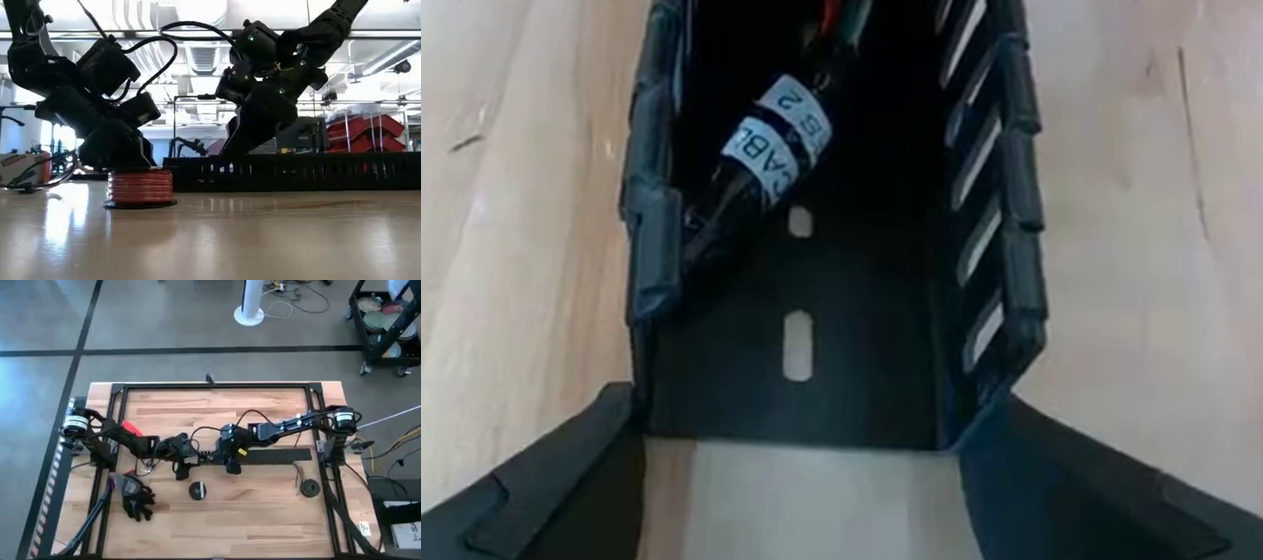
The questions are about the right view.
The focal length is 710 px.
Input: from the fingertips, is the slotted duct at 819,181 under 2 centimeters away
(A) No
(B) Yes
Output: A
